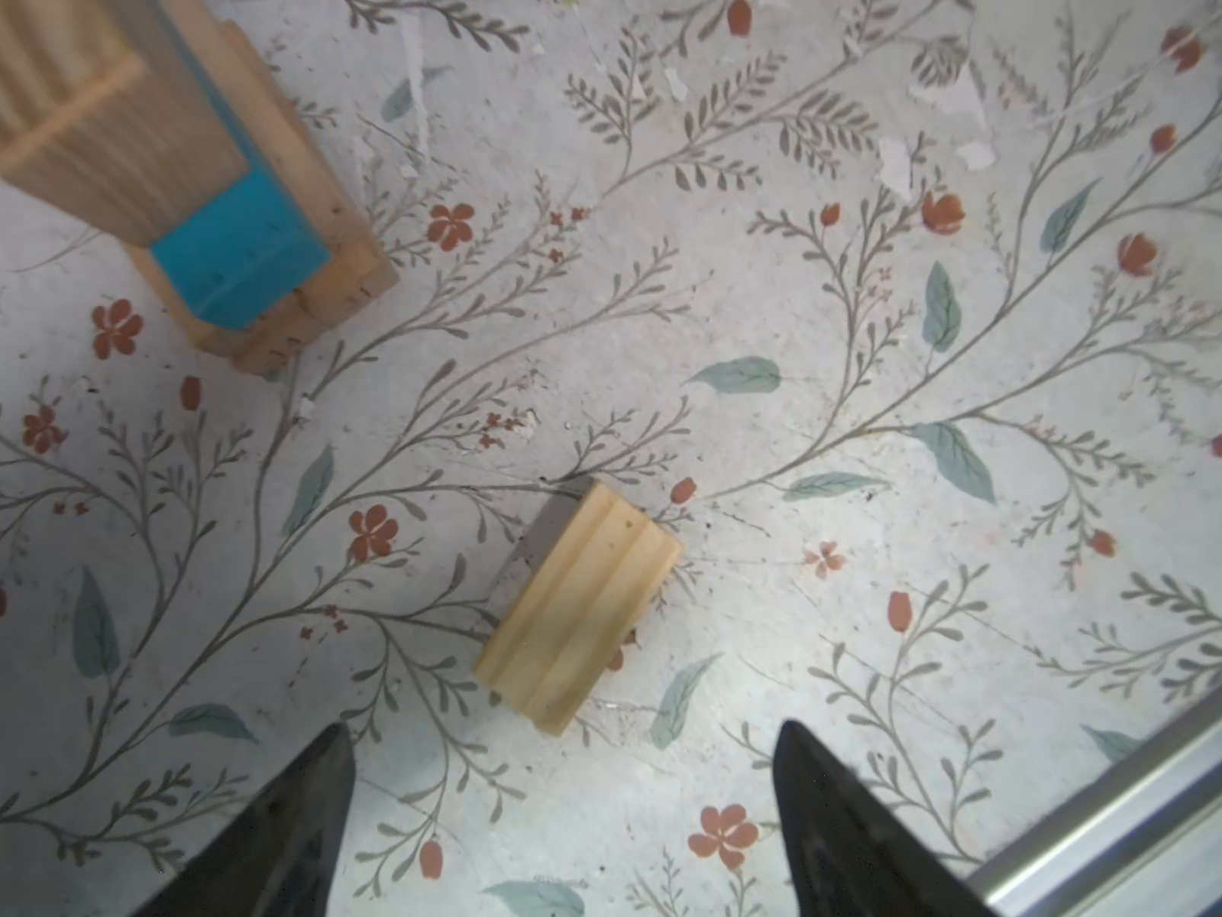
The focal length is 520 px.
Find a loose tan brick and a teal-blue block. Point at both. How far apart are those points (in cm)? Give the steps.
Loose tan brick: pixel (580, 608), depth ≈ 13.8 cm
Teal-blue block: pixel (240, 255), depth ≈ 10.9 cm
Offset across the image ≈ 10.7 cm
Depth offset = 13.8 − 10.9 = 2.9 cm
Total distance = √(offset across the image² + depth offset²) = √(10.7² + 2.9²) = 11.1 cm
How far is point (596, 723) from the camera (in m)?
0.15
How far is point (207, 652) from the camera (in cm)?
15.4
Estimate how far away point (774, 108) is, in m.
0.15
